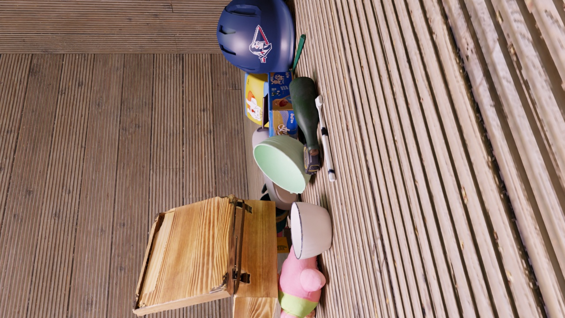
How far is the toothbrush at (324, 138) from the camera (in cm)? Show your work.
Edge pixels: (317, 95), (332, 182)
True size parallel to the image plane ≈ 16.9 cm
Size in the image = √((332 − 317)² + (182 − 95)²) = 88 px
Focal length ≈ 410 px
Distance from the camera = focal length × true size ÷ size in the image = 410 × 16.9 ÷ 88 = 78.7 cm
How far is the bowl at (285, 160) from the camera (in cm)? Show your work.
Edge pixels: (284, 134), (284, 189)
True size parallel to the image plane ≈ 12.7 cm
Size in the image = 189 − 134 = 55 px
Distance from the camera = focal length × true size ÷ size in the image = 410 × 12.7 ÷ 55 = 94.7 cm
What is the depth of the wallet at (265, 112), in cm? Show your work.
Edge pixels: (266, 94), (265, 127)
True size parallel to the image plane ≈ 9.6 cm
Size in the image = √((266 − 265)² + (127 − 94)²) = 33 px
Distance from the camera = focal length × true size ÷ size in the image = 410 × 9.6 ÷ 33 = 119.3 cm
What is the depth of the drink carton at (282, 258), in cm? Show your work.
Edge pixels: (278, 236), (279, 275)
True size parallel to the image plane ≈ 10.3 cm
Size in the image = √((279 − 278)² + (275 − 236)²) = 39 px
Distance from the camera = focal length × true size ÷ size in the image = 410 × 10.3 ÷ 39 = 108.3 cm
